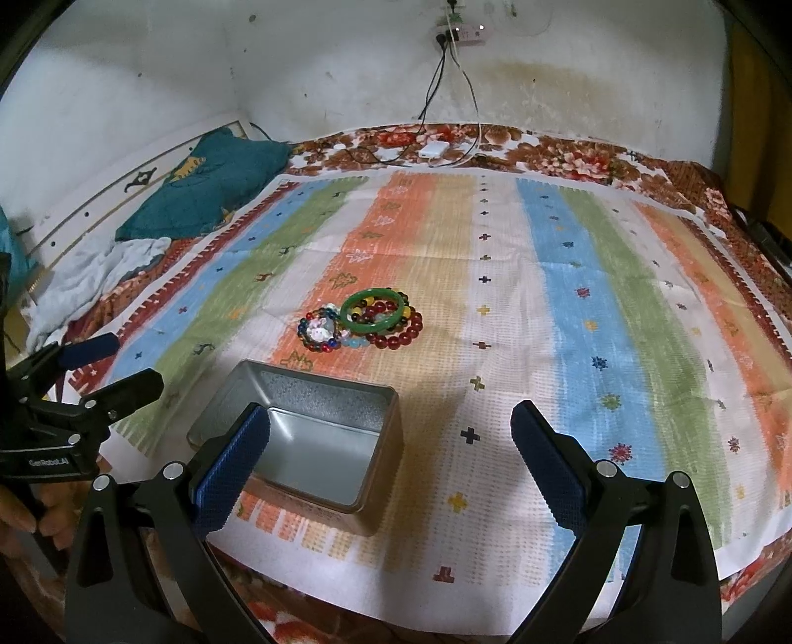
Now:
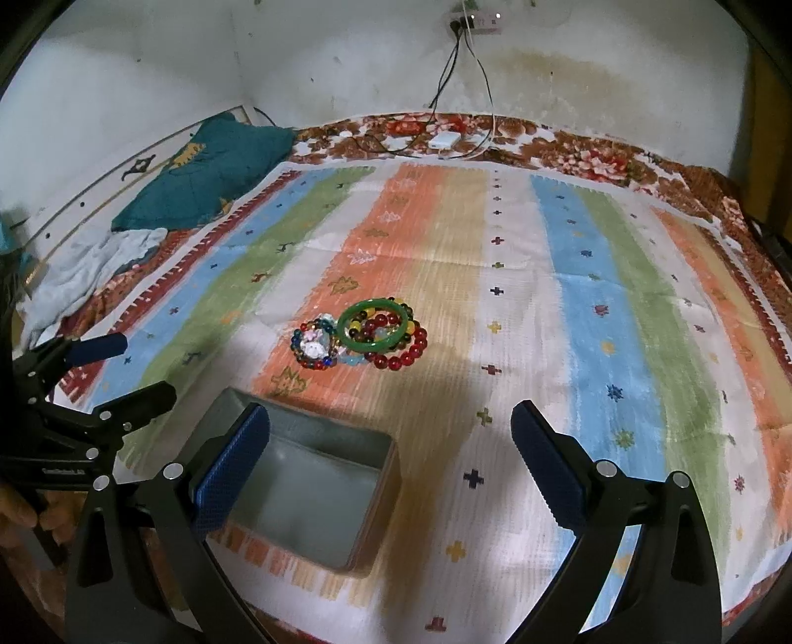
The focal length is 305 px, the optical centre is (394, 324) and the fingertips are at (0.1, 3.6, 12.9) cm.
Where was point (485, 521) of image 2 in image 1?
[484, 474]
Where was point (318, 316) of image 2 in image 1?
[322, 306]
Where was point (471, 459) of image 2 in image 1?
[467, 419]
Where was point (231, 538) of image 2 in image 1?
[242, 507]
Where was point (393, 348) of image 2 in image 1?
[392, 330]
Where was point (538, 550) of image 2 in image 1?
[537, 503]
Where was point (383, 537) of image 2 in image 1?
[389, 496]
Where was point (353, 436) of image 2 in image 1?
[355, 404]
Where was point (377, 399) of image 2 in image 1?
[379, 374]
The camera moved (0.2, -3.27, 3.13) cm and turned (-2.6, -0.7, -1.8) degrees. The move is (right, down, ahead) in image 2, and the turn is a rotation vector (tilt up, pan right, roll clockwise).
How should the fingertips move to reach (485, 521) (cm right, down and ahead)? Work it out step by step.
Match in image 1: (484, 474)
Lens distortion: too large to triangulate
Depth ≈ 17.7 cm
Right of the camera ≈ 6.5 cm
Down from the camera ≈ 14.1 cm
Offset = (right, down, depth) − fingertips = (6.5, 14.1, 17.7) − (0.1, 3.6, 12.9) = (6.4, 10.5, 4.8) cm
Between the fingers? no
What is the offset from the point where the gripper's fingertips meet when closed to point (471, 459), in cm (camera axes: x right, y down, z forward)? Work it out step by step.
Match in image 1: (467, 419)
Lens distortion: too large to triangulate
Depth ≈ 21.3 cm
Right of the camera ≈ 5.9 cm
Down from the camera ≈ 10.4 cm
Offset = (right, down, depth) − fingertips = (5.9, 10.4, 21.3) − (0.1, 3.6, 12.9) = (5.8, 6.8, 8.4) cm
Between the fingers? no
